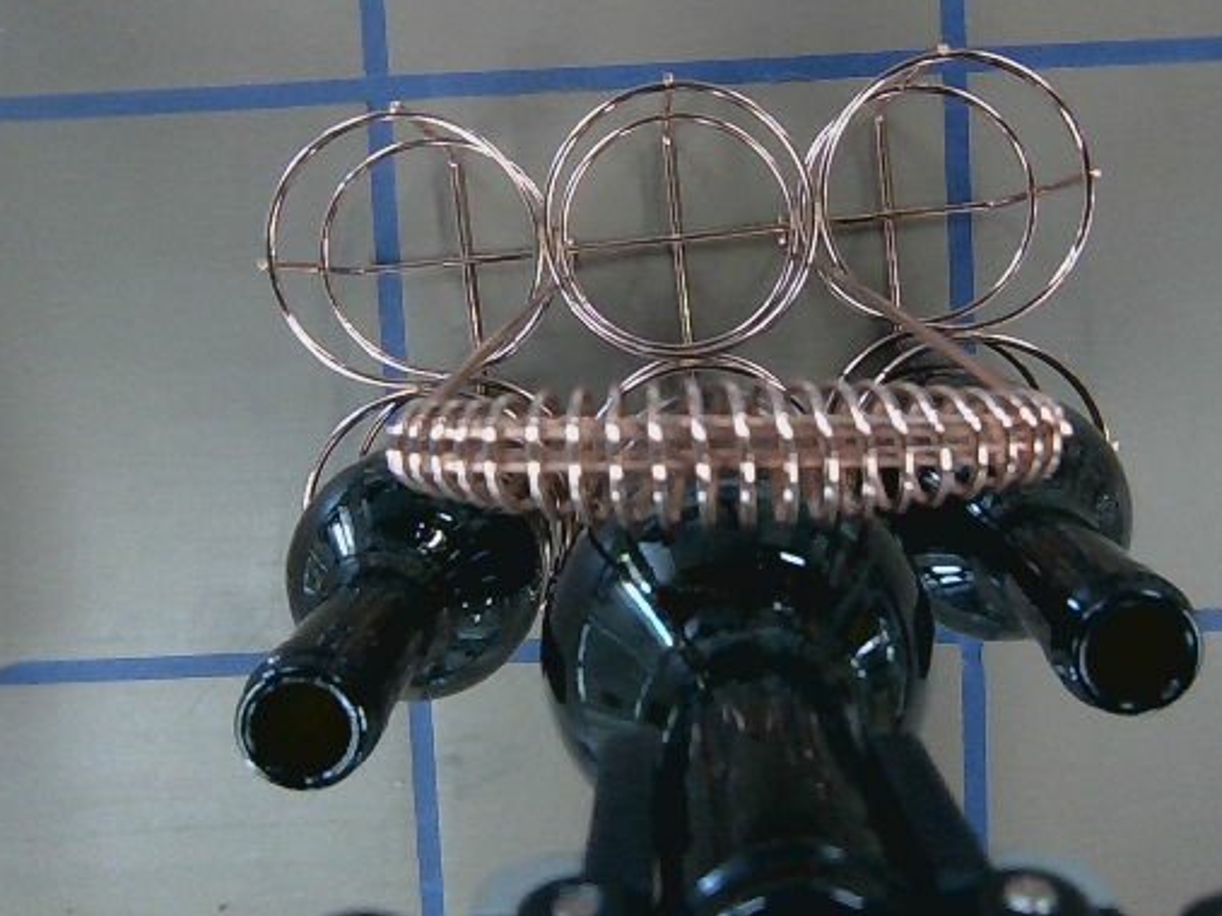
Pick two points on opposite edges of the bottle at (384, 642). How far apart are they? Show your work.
True size: about 5.5 cm
Edges: (290, 603), (477, 681)
Size in the image = sqrt((477 - 290)^2 + (681 - 603)^2) = 203 px
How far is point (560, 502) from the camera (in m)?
0.153
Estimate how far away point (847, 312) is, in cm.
46.2
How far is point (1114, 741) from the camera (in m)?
0.482
